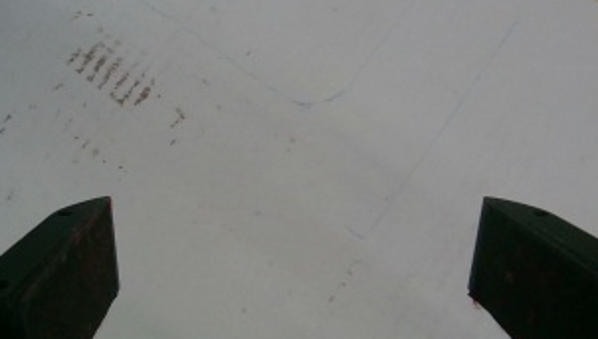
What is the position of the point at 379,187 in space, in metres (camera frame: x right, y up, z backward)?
(0.052, -0.012, -0.293)

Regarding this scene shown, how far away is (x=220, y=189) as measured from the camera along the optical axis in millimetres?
287

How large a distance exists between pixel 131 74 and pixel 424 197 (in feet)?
0.73

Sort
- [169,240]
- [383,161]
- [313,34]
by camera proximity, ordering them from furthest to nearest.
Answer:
[313,34] → [383,161] → [169,240]

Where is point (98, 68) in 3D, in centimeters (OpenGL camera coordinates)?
(-14.7, 7.4, -30.6)

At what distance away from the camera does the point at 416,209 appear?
29.0 centimetres

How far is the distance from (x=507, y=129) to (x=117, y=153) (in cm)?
26.7

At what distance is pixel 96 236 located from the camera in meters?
0.08

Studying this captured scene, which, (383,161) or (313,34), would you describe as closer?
(383,161)

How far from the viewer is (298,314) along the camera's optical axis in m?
0.27

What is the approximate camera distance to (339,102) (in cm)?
30.8

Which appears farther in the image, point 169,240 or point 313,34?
point 313,34

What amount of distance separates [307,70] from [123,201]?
15.8cm

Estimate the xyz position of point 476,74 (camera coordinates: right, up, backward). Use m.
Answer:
(0.122, 0.066, -0.318)

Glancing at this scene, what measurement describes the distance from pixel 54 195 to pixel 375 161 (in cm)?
22.1

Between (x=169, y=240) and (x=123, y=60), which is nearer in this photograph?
(x=169, y=240)

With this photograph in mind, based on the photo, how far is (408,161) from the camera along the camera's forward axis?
0.30 meters

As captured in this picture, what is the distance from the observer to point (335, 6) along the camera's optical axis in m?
0.33

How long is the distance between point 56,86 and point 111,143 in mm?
63

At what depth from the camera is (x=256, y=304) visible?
0.880 ft

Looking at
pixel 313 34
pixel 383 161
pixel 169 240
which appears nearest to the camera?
pixel 169 240

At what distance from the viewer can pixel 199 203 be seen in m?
0.28
